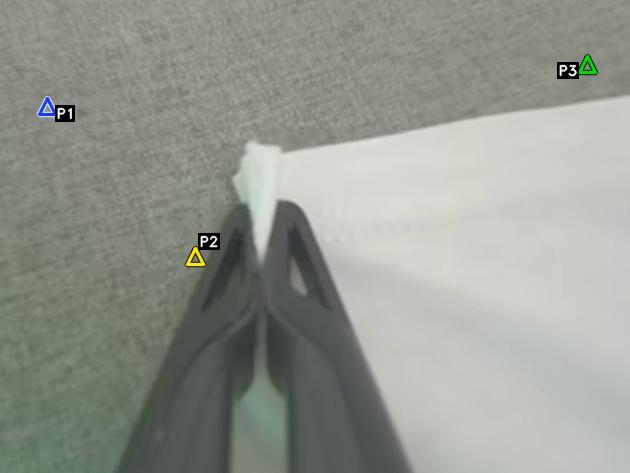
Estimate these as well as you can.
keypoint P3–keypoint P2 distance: 7.9 cm
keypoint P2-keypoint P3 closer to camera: keypoint P2
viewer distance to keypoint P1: 8.6 cm
